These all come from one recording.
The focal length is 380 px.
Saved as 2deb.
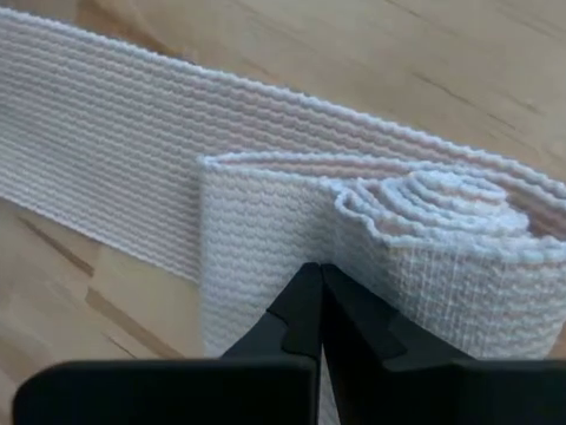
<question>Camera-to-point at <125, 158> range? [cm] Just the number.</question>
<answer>13.4</answer>
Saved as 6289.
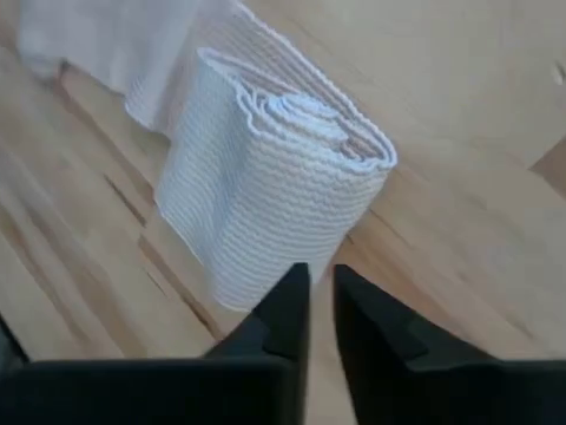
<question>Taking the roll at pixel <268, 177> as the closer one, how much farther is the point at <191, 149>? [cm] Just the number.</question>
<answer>2.7</answer>
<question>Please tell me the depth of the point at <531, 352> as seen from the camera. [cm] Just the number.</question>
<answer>13.4</answer>
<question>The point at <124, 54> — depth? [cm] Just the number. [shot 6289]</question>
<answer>21.1</answer>
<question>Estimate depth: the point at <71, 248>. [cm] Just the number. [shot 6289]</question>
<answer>28.6</answer>
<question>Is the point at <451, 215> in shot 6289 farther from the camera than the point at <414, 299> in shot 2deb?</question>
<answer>yes</answer>
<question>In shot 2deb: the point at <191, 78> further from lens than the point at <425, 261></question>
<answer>yes</answer>
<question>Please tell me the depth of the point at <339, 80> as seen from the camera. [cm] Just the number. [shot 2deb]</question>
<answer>10.4</answer>
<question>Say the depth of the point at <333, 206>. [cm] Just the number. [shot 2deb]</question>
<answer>10.4</answer>
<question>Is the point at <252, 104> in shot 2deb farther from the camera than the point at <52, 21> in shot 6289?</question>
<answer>no</answer>
